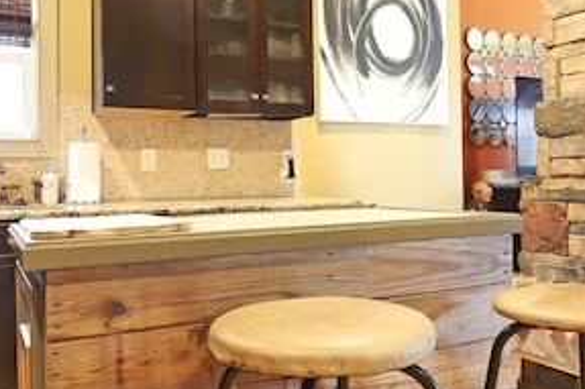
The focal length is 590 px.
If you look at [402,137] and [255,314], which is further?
[402,137]

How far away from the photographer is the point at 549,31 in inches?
115

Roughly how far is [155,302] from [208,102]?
6.62 feet

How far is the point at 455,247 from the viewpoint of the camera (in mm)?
1566

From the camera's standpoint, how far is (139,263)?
118cm

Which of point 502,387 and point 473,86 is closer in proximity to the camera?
point 502,387

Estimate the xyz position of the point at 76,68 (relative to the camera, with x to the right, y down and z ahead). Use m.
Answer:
(-1.13, -0.66, 3.07)

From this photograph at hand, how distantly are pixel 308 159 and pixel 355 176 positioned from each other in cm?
37

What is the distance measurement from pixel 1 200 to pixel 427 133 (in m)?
2.79

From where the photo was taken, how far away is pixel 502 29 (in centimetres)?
493

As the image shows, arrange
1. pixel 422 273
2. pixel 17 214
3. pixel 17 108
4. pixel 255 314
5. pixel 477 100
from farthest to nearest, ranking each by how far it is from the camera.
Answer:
pixel 477 100 → pixel 17 108 → pixel 17 214 → pixel 422 273 → pixel 255 314

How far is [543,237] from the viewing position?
293 cm

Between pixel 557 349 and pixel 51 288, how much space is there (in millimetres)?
2070

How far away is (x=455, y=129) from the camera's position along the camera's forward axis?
4.35m

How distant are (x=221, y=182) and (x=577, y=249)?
1.89 meters

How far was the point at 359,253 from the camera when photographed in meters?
1.44

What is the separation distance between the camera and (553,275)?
9.37 ft

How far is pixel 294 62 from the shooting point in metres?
3.38

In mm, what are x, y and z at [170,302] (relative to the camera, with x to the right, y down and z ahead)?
(-251, 220, 1212)

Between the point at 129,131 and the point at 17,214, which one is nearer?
the point at 17,214

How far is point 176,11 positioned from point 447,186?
236 centimetres

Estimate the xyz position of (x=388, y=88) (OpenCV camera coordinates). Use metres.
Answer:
(0.65, -0.72, 4.05)

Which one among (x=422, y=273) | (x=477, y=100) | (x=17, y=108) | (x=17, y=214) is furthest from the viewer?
(x=477, y=100)
